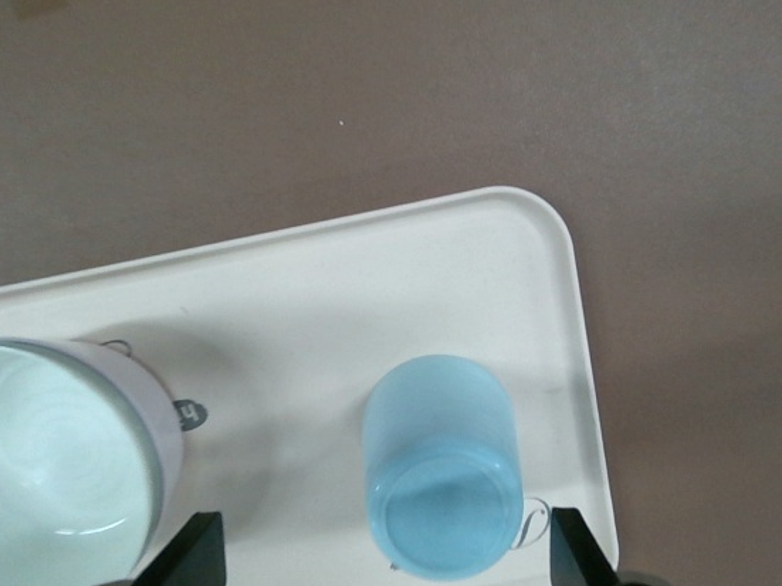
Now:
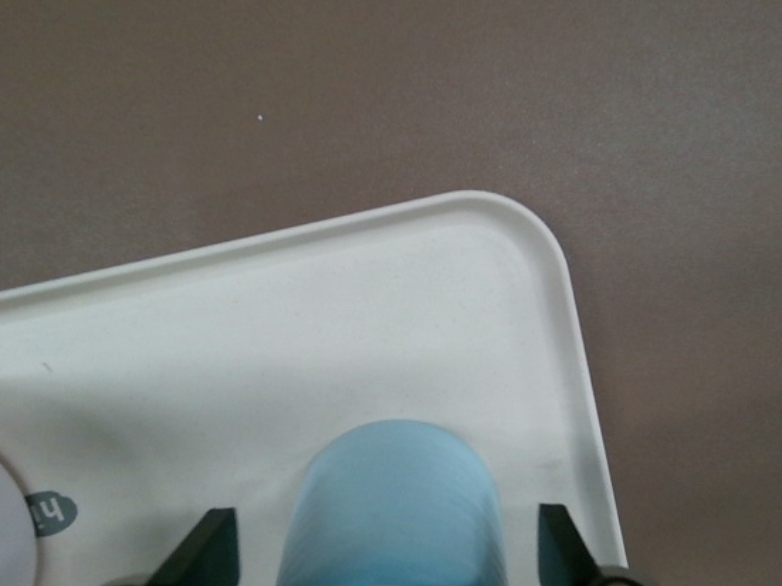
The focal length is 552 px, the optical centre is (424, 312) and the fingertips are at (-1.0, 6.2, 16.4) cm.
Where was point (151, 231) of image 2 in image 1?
[260, 211]
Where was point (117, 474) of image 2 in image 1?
[235, 389]
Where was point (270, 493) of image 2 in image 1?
[347, 405]
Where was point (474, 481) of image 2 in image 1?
[497, 399]
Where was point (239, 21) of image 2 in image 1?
[323, 42]
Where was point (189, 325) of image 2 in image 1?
[288, 282]
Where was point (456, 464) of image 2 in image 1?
[484, 387]
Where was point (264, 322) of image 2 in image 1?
[343, 281]
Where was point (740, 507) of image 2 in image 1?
[694, 425]
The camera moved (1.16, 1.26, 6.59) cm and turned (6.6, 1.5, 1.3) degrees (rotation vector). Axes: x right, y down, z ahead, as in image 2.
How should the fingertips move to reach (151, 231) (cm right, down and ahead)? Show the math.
Same point in image 1: (260, 211)
Lens distortion: small
Corrected for the turn = (260, 211) rotated by (-6.6, -1.5, -1.3) degrees = (245, 279)
Shift in x = 245 − 151 = 94 px
Pixels from centre = 245 − 424 = -179 px
Depth = (focal length × move right − pixels from centre × move ahead) ÷ shift = (552 × 1.16 − (-179) × 6.59) ÷ 94 = (640.32 − (-1179.61)) ÷ 94 = 1819.93 ÷ 94 = 19.4 cm
Right of the camera = (x − centre x) × depth ÷ focal length = (151 − 424) × 19.4 ÷ 552 = -9.6 cm
Down from the camera = (y − centre y) × depth ÷ focal length = (231 − 312) × 19.4 ÷ 552 = -2.8 cm
From the fingertips = (right, down, depth) − fingertips = (-9.6, -2.8, 19.4) − (-1.0, 6.2, 16.4) = (-8.6, -9.0, 3.0) cm
Would the fingertips close on that exact spot? no
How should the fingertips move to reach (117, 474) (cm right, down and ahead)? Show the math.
Same point in image 1: (235, 389)
Lens distortion: small
Corrected for the turn = (235, 389) rotated by (-6.6, -1.5, -1.3) degrees = (217, 461)
Shift in x = 217 − 117 = 100 px
Pixels from centre = 217 − 424 = -207 px
Depth = (focal length × move right − pixels from centre × move ahead) ÷ shift = (552 × 1.16 − (-207) × 6.59) ÷ 100 = (640.32 − (-1364.13)) ÷ 100 = 2004.45 ÷ 100 = 20.0 cm
Right of the camera ≈ -11.3 cm
Down from the camera ≈ 5.9 cm
From the fingertips = (right, down, depth) − fingertips = (-11.3, 5.9, 20.0) − (-1.0, 6.2, 16.4) = (-10.3, -0.3, 3.6) cm
Would the fingertips close on that exact spot? no
